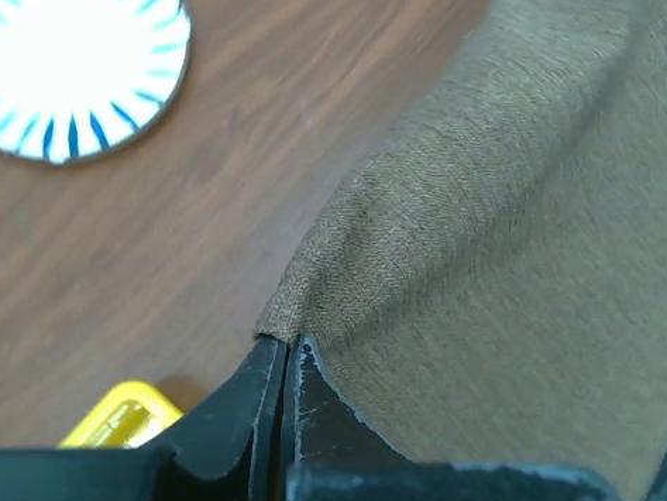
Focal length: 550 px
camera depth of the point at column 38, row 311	398 mm
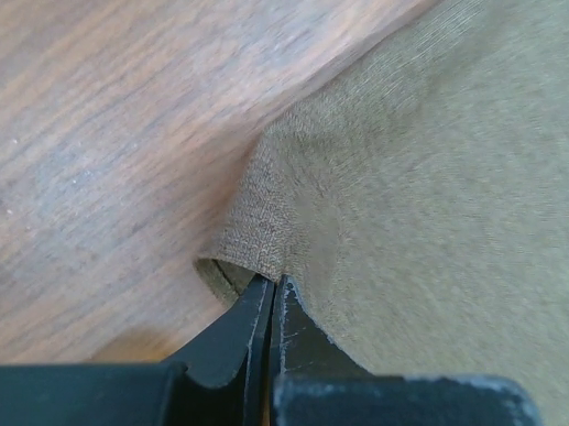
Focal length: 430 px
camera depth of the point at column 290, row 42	180 mm
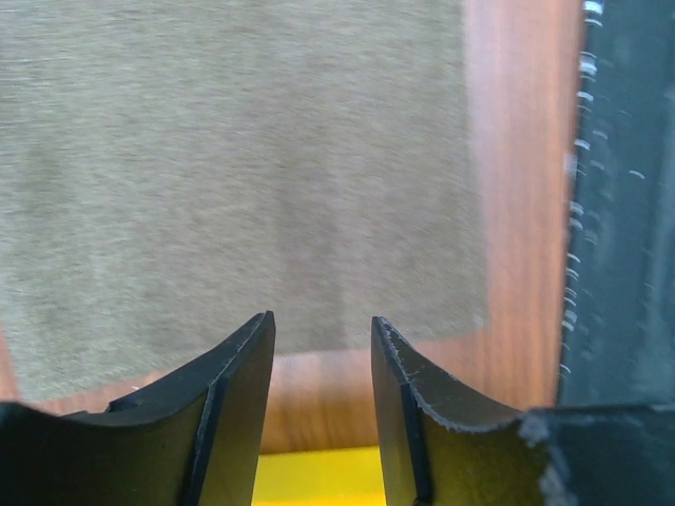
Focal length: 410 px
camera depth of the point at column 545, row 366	233 mm
